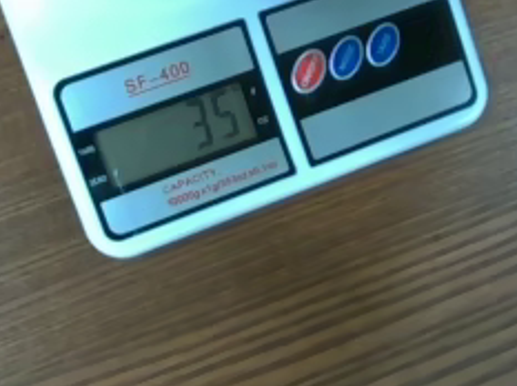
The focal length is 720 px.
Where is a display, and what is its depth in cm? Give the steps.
Position in the image: (191, 129)
Opposite edges: (105, 162), (246, 108)
Apparent size = √((246 − 105)² + (162 − 108)²) = 151 px
Actual size ≈ 5.0 cm
Depth = focal length × actual size / apparent size = 720 × 5.0 / 151 = 23.8 cm
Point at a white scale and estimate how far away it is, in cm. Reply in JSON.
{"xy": [245, 67], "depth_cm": 24.3}
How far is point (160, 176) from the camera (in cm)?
23.9
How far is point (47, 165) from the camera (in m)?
0.252
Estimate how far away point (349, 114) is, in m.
0.250
